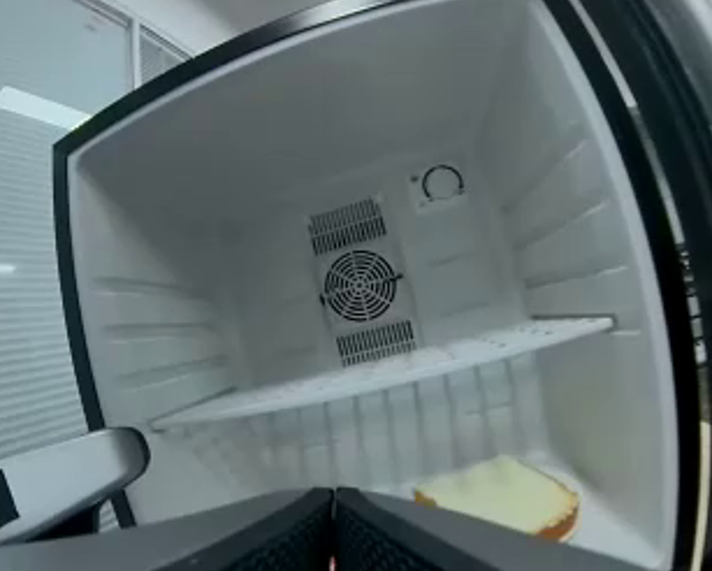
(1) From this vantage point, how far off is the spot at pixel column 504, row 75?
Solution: It's 0.262 m away.
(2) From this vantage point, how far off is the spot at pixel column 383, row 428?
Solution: It's 0.389 m away.
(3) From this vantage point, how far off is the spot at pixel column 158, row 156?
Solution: It's 0.277 m away.
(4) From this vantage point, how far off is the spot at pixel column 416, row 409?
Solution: It's 0.386 m away.
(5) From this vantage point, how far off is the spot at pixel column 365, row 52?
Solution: It's 0.235 m away.
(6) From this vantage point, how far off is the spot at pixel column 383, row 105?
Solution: It's 0.303 m away.
